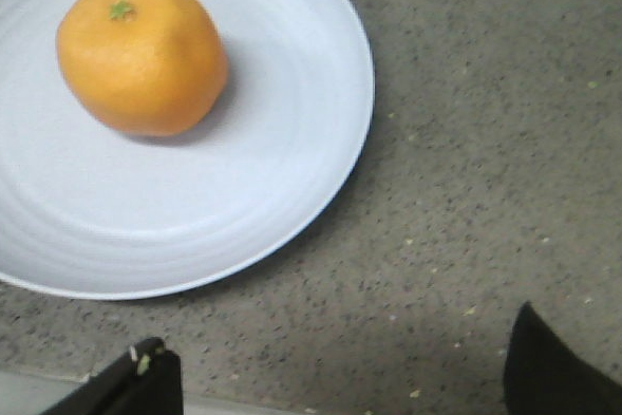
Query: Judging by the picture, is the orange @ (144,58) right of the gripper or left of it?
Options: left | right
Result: left
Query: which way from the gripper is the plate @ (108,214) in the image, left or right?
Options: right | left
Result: left
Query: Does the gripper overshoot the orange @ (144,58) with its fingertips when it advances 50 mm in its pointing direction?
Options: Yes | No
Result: No
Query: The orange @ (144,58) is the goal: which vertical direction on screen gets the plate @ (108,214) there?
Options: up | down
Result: up
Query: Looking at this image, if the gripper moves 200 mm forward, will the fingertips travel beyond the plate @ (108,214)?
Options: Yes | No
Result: Yes
